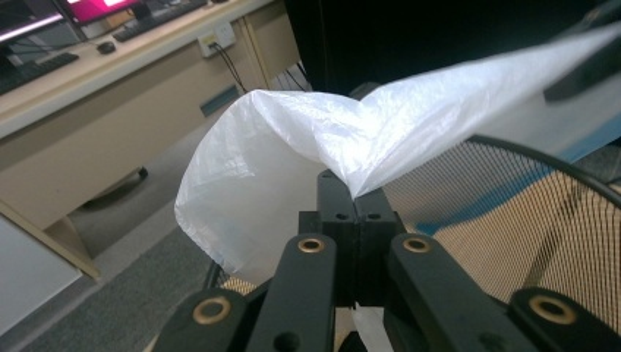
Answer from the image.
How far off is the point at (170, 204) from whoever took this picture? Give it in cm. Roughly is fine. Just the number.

161

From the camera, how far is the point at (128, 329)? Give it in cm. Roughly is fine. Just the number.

115

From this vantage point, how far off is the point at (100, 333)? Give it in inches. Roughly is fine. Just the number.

46

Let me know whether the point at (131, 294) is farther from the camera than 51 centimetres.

Yes.

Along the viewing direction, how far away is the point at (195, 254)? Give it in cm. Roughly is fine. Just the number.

133

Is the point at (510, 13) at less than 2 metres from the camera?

Yes.

